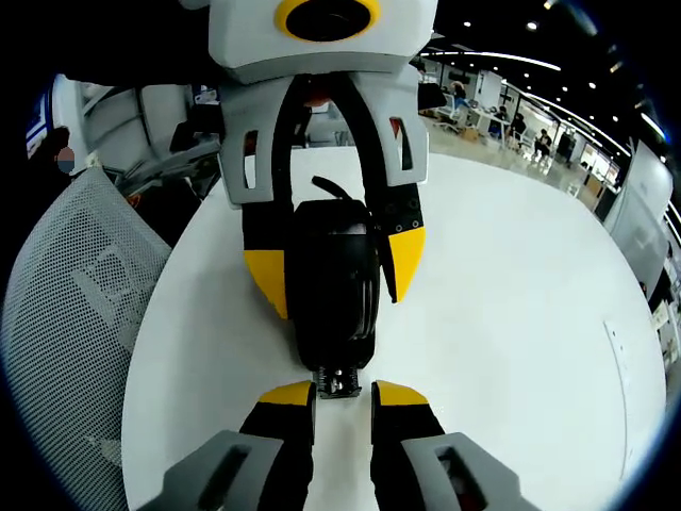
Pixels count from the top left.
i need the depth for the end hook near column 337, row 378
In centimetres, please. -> ~13 cm.
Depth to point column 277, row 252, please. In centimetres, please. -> ~10 cm.
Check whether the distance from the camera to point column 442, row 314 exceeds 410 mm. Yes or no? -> No.
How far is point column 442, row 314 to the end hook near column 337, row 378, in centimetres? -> ~10 cm.
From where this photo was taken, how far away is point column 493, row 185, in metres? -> ~0.34 m.
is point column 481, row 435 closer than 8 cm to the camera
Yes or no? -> No.
